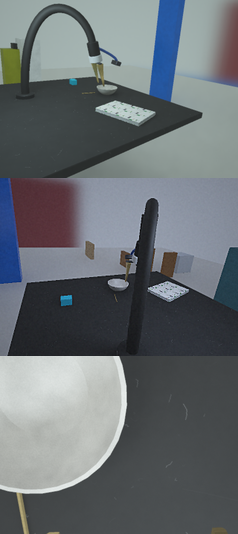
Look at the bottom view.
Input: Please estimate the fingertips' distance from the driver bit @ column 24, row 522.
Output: 13.0 cm
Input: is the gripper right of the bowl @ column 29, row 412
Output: yes
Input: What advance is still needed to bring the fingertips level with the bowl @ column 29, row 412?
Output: 8.5 cm
